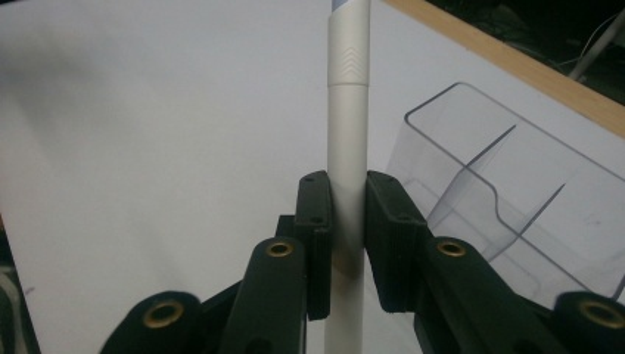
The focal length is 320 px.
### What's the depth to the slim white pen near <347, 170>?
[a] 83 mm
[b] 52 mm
a

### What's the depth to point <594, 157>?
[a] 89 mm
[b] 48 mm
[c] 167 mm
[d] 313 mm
d

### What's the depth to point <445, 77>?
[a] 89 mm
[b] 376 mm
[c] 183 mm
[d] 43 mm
b

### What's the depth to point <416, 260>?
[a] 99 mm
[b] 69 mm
b

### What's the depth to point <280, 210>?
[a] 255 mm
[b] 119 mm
a

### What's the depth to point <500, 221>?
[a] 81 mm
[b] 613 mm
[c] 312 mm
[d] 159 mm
d

